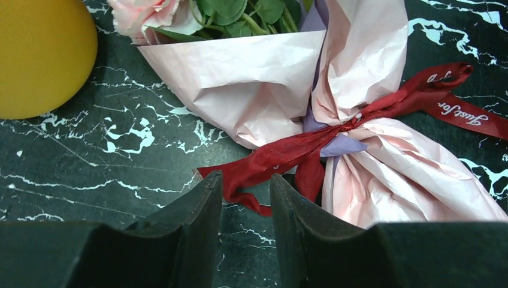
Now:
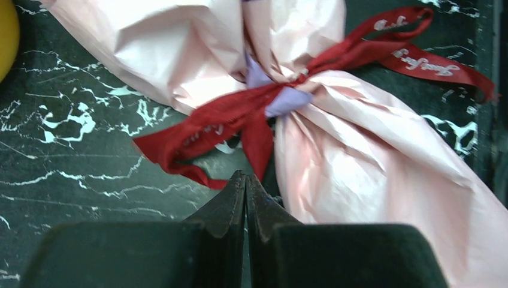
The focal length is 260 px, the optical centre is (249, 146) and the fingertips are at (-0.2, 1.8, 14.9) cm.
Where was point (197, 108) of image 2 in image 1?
[259, 147]
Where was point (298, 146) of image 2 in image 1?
[344, 183]
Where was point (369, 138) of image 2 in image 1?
[415, 189]
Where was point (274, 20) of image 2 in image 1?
[339, 66]
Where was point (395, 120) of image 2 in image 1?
[445, 178]
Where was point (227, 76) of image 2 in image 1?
[285, 118]
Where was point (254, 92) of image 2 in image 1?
[311, 136]
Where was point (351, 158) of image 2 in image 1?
[396, 203]
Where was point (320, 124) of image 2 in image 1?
[370, 169]
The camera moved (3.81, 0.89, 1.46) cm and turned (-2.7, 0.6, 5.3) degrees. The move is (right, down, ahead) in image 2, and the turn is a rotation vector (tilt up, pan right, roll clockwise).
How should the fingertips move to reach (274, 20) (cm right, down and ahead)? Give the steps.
Match in image 1: (339, 66)
Lens distortion: small
With the camera's turn undone = (339, 66) rotated by (2.7, -0.6, -5.3) degrees = (329, 45)
Parallax in x = 329 − 274 = 55 px
Pixels from centre = 329 − 249 = 80 px
Depth = (focal length × move right − pixels from centre × move ahead) / parallax = (260 × 3.81 − 80 × 1.46) / 55 = (990.6 − 116.8) / 55 = 873.8 / 55 = 15.9 cm
Right of the camera = (x − centre x) × depth / focal length = (274 − 249) × 15.9 / 260 = 1.5 cm
Down from the camera = (y − centre y) × depth / focal length = (20 − 146) × 15.9 / 260 = -7.7 cm
From the fingertips = (right, down, depth) − fingertips = (1.5, -7.7, 15.9) − (-0.2, 1.8, 14.9) = (1.7, -9.5, 1.0) cm
Would the fingertips close on that exact spot? no
